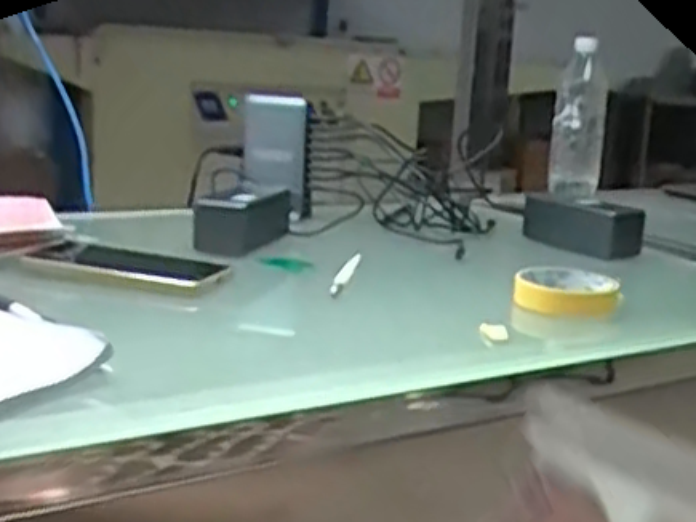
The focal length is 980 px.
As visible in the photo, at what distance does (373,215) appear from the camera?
105.7 cm

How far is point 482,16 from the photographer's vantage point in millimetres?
1255

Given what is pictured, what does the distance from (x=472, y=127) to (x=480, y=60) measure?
87 mm

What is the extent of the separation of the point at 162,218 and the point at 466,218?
0.332 m

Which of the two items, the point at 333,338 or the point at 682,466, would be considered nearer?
the point at 682,466

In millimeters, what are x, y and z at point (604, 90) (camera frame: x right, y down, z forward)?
(351, -234, 1337)

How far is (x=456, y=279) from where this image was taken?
116.9cm

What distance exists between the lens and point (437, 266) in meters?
1.156

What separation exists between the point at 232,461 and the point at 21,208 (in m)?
0.530

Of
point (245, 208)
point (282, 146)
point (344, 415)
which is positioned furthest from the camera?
point (282, 146)

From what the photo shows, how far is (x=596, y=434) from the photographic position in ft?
2.531

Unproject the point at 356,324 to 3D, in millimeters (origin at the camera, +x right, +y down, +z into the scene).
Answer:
(9, 74, 1159)

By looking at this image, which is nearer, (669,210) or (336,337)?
(336,337)

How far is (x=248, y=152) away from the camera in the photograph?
1.047 metres

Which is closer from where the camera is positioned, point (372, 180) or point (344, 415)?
point (344, 415)

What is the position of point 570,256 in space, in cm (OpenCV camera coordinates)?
(22.5, -0.4, 98.6)

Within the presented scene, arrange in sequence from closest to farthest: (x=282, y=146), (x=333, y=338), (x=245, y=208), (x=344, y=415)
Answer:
(x=344, y=415), (x=245, y=208), (x=282, y=146), (x=333, y=338)

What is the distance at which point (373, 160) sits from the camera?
1.090 meters

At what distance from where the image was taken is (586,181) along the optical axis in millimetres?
1355

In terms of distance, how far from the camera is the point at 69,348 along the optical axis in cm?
72.5

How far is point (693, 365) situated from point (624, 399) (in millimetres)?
64

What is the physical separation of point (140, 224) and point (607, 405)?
1.808ft

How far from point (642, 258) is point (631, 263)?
0.026 m
